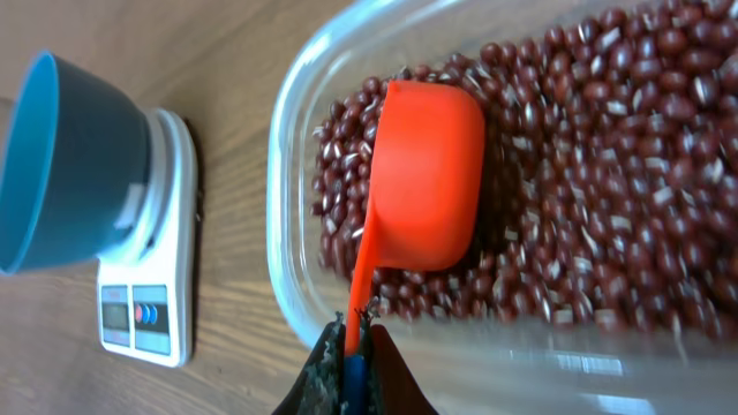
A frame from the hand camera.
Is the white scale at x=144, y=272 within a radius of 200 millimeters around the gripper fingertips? No.
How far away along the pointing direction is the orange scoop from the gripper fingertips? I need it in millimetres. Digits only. 27
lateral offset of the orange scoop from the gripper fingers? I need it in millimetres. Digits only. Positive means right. +17
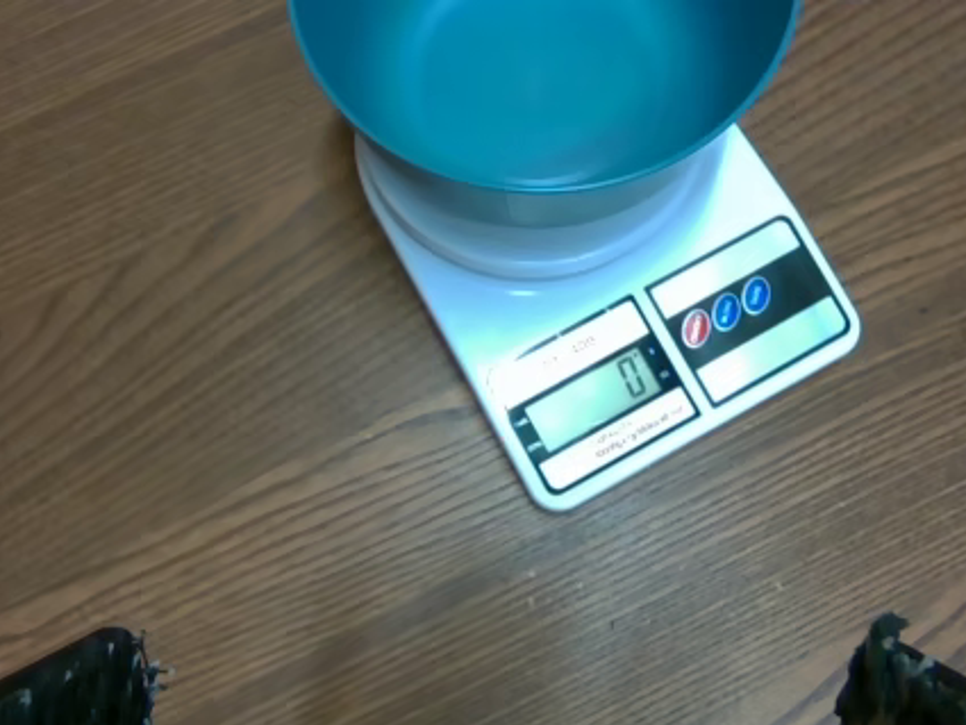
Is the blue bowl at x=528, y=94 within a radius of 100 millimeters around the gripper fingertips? No.
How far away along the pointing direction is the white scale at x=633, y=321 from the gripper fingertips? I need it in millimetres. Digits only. 210
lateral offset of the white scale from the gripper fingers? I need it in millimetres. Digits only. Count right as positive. +50
